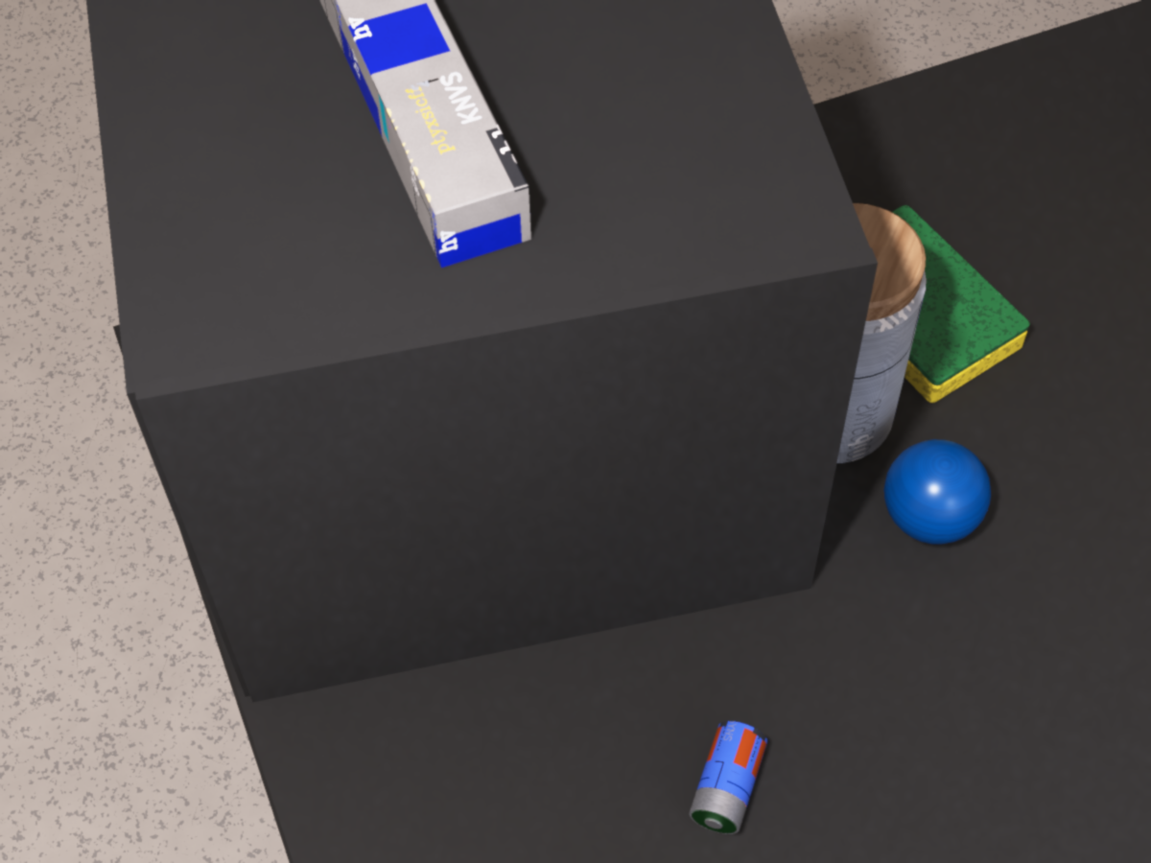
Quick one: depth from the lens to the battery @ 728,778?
89.5 cm
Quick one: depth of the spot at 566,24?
82.1 cm
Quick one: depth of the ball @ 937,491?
95.3 cm
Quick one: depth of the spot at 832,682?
95.1 cm
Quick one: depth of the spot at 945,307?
105.4 cm
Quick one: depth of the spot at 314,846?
90.6 cm
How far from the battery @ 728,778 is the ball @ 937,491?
19.0 cm
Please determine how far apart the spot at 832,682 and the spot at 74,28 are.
144.4 cm
